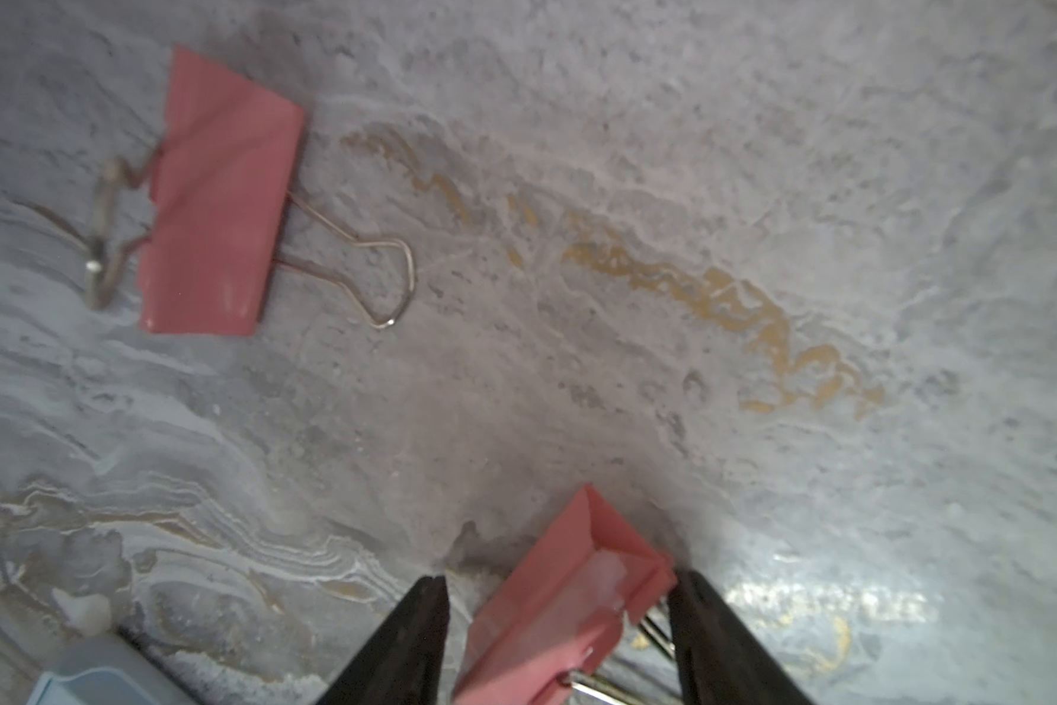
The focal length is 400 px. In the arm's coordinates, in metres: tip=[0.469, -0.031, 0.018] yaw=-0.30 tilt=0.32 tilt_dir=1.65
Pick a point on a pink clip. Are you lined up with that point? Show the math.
Pink clip: pixel (554, 612)
Going straight down, the gripper lands at: (559, 587)
Gap right in the picture ≈ 0.001 m
Gap up in the picture ≈ 0.004 m
Picture right, in the arm's axes = (cos(yaw), sin(yaw)) = (cos(-0.30), sin(-0.30)) = (0.955, -0.296)
Picture up, in the arm's axes = (-sin(yaw), cos(yaw)) = (0.296, 0.955)
Move = gap right × picture right + gap up × picture up = 0.001 × (0.955, -0.296) + 0.004 × (0.296, 0.955) = (0.002, 0.004) m
Goal = tip + move = (0.469, -0.031) + (0.002, 0.004) = (0.471, -0.027) m
Length of the move = √(0.002² + 0.004²) = 0.004 m
Lined up (within 0.02 m)? 0.004 < 0.02, so yes
